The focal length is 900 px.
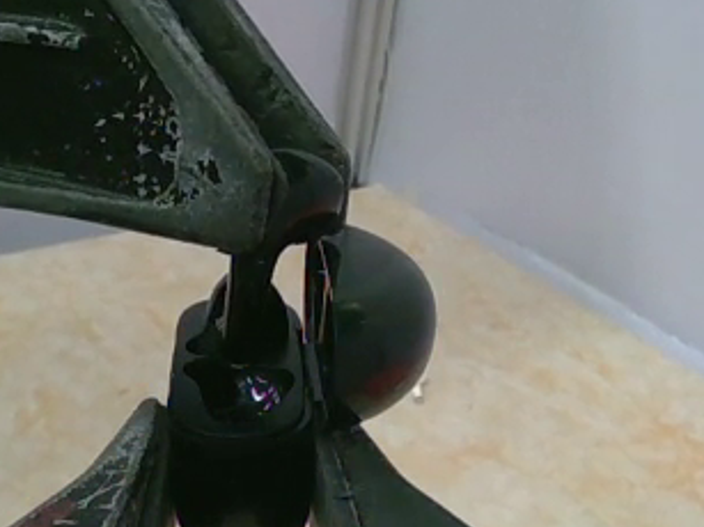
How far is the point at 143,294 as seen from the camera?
677 mm

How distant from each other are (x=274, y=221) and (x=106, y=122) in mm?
26

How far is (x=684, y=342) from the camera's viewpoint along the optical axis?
2.345ft

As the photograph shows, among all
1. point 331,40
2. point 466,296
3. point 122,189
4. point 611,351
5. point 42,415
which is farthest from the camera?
point 331,40

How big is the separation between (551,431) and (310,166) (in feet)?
1.651

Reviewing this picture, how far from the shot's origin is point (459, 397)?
0.614 meters

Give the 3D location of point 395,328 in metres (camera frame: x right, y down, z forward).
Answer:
(0.006, 0.009, 0.126)

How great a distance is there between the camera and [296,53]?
0.883 m

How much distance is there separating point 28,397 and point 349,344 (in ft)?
1.553

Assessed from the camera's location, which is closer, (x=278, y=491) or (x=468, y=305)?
(x=278, y=491)

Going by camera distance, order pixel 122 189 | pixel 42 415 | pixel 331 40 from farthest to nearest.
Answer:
pixel 331 40
pixel 42 415
pixel 122 189

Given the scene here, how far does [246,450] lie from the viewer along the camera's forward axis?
11.8cm

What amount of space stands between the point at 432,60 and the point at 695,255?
1.044ft

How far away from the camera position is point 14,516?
1.499 feet

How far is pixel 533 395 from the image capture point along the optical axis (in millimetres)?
629

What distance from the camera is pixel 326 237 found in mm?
132

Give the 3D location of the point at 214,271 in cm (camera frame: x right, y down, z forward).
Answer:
(-11.3, 0.7, 72.6)

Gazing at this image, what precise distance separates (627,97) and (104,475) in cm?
67.7

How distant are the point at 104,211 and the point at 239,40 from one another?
3.2 cm

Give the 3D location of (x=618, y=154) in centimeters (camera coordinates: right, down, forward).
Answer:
(20.9, -8.6, 73.4)

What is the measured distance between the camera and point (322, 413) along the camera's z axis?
126mm

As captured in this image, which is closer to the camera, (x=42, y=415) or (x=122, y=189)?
(x=122, y=189)

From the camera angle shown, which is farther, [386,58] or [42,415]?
[386,58]
